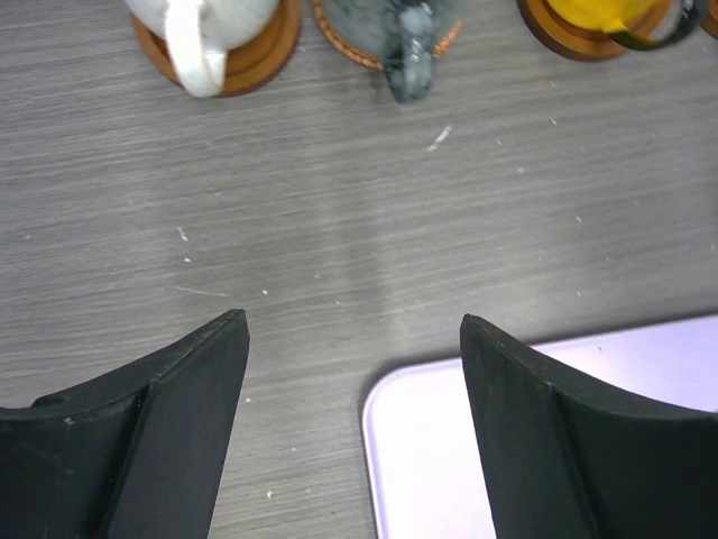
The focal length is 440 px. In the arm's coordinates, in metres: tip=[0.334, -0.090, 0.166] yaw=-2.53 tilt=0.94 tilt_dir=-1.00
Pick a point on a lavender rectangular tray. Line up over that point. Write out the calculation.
Lavender rectangular tray: at (420, 440)
Spot straight below the gripper: (339, 309)
Gap right in the image ≈ 0.056 m
Gap up in the image ≈ -0.088 m
Image right, in the arm's axes = (cos(yaw), sin(yaw)) = (cos(-2.53), sin(-2.53)) = (-0.819, -0.574)
Image up, in the arm's axes = (-sin(yaw), cos(yaw)) = (0.574, -0.819)
Move = gap right × image right + gap up × image up = 0.056 × (-0.819, -0.574) + (-0.088) × (0.574, -0.819) = (-0.096, 0.040) m
New position = tip + move = (0.334, -0.090) + (-0.096, 0.040) = (0.238, -0.050) m
Distance to move = √((-0.096)² + 0.040²) = 0.104 m
Already lined up (within 0.02 m)? 0.104 ≥ 0.02, so no
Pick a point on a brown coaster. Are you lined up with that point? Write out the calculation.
Brown coaster: at (258, 61)
Spot straight below the gripper: (339, 309)
Gap right in the image ≈ -0.056 m
Gap up in the image ≈ 0.162 m
Image right, in the arm's axes = (cos(yaw), sin(yaw)) = (cos(-2.53), sin(-2.53)) = (-0.819, -0.574)
Image up, in the arm's axes = (-sin(yaw), cos(yaw)) = (0.574, -0.819)
Move = gap right × image right + gap up × image up = -0.056 × (-0.819, -0.574) + 0.162 × (0.574, -0.819) = (0.139, -0.101) m
New position = tip + move = (0.334, -0.090) + (0.139, -0.101) = (0.473, -0.191) m
Distance to move = √(0.139² + (-0.101)²) = 0.172 m
Lined up (within 0.02 m)? 0.172 ≥ 0.02, so no
